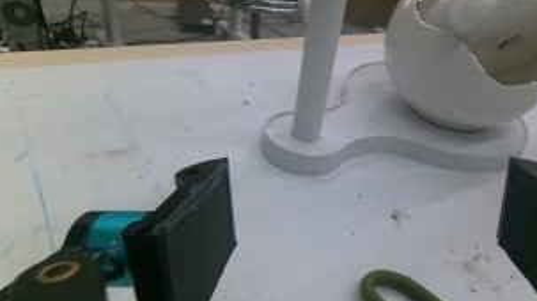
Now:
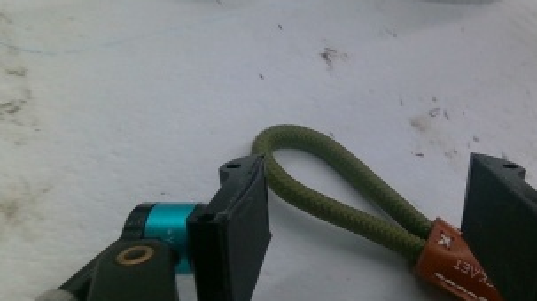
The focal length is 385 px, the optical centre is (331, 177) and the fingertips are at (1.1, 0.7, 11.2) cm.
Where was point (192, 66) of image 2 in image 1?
[306, 227]
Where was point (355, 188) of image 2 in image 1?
out of view
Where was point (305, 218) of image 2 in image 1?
out of view
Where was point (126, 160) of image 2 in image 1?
[275, 296]
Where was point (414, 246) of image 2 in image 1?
out of view
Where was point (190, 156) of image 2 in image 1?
[316, 293]
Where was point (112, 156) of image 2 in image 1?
[266, 293]
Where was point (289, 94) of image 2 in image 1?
[375, 246]
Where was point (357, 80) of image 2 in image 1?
[419, 234]
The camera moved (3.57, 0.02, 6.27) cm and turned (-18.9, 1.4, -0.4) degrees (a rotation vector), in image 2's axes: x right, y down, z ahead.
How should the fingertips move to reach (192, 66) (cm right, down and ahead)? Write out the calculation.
Same point in image 1: (306, 227)
Lens distortion: small
With the camera's turn undone = (306, 227) rotated by (18.9, -1.4, 0.4) degrees = (296, 98)
Shift in x = 296 - 192 = 104 px
Pixels from centre = 296 - 331 = -35 px
Depth = (focal length · move right - pixels from centre · move ahead) / shift = (385 · 3.57 - (-35) · 6.27) / 104 = (1374.45 - (-219.45)) / 104 = 1593.9 / 104 = 15.3 cm
Right of the camera = (x - centre x) · depth / focal length = (192 - 331) · 15.3 / 385 = -5.5 cm
Down from the camera = (y - centre y) · depth / focal length = (66 - 177) · 15.3 / 385 = -4.4 cm
From the fingertips = (right, down, depth) - fingertips = (-5.5, -4.4, 15.3) - (1.1, 0.7, 11.2) = (-6.6, -5.1, 4.1) cm
Would the fingertips close on that exact spot? no
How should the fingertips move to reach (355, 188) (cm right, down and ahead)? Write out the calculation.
Same point in image 1: out of view, so can't triangulate
Estimated depth ≈ 13.5 cm
Right of the camera = (x - centre x) · depth / focal length = (355 - 331) · 13.5 / 385 = 0.8 cm
Down from the camera = (y - centre y) · depth / focal length = (188 - 177) · 13.5 / 385 = 0.4 cm
From the fingertips = (right, down, depth) - fingertips = (0.8, 0.4, 13.5) - (1.1, 0.7, 11.2) = (-0.3, -0.3, 2.3) cm
Would the fingertips close on that exact spot? no
